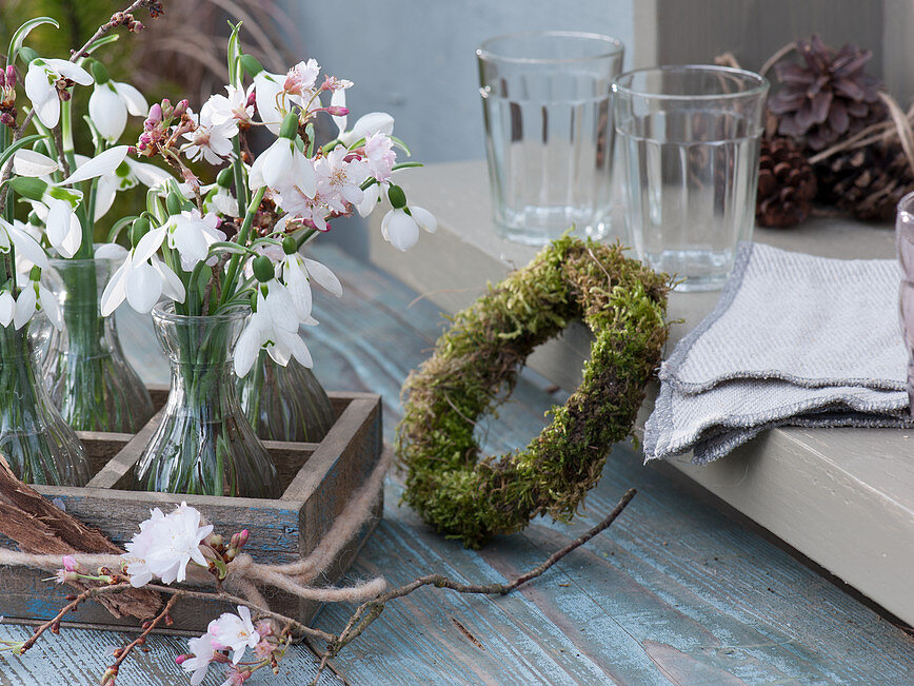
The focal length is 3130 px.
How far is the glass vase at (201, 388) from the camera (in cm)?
114.2
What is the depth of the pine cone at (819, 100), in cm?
138.4
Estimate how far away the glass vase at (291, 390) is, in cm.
119.8
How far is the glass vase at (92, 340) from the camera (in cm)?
120.8
